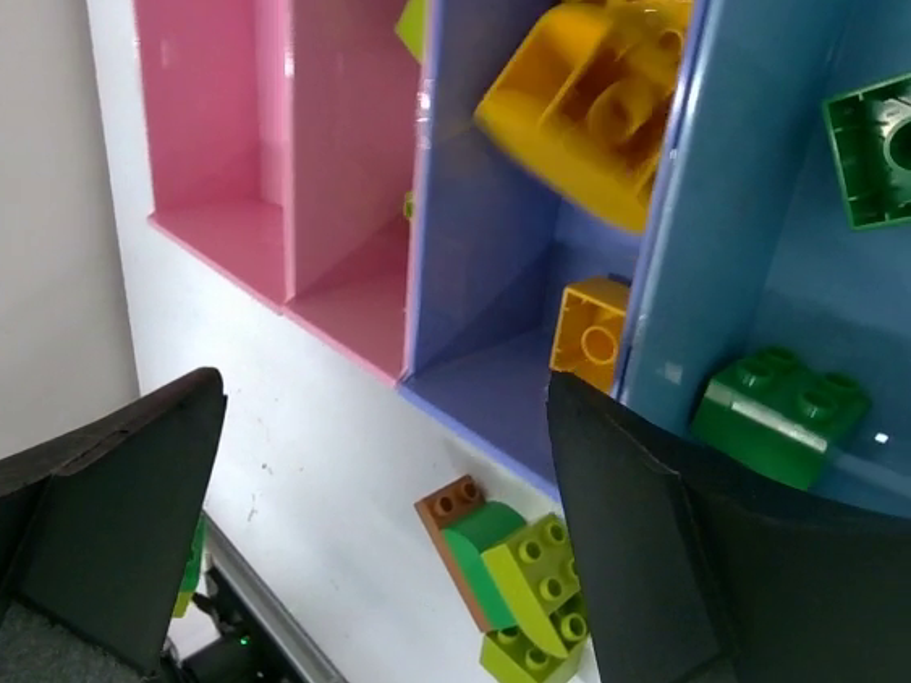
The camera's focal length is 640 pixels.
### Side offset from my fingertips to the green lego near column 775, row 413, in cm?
right by 10.0

